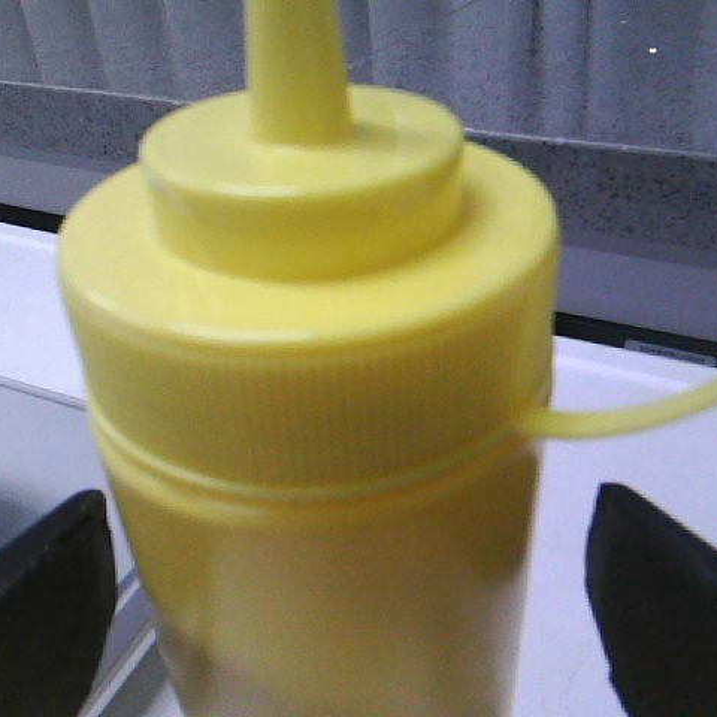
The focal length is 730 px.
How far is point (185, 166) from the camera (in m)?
0.078
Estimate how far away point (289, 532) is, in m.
0.078
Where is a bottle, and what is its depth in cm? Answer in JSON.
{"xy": [309, 292], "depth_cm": 7.3}
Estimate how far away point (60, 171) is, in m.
0.454
